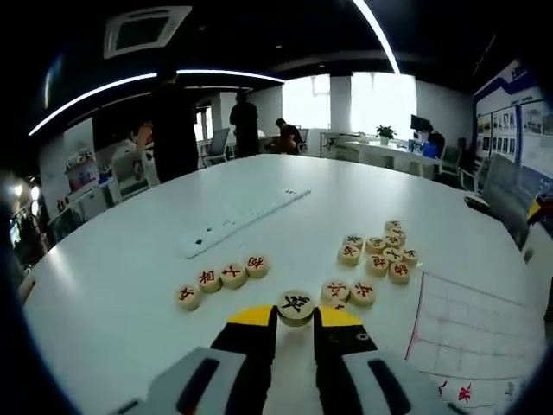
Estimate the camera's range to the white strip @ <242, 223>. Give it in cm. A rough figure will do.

30 centimetres

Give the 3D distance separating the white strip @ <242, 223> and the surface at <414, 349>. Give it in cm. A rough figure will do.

29 centimetres

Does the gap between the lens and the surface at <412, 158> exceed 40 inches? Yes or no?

yes

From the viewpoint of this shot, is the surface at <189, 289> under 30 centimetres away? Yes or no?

yes

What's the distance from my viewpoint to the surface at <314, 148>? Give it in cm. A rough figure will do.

461 centimetres

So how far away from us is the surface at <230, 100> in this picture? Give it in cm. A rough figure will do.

491 centimetres

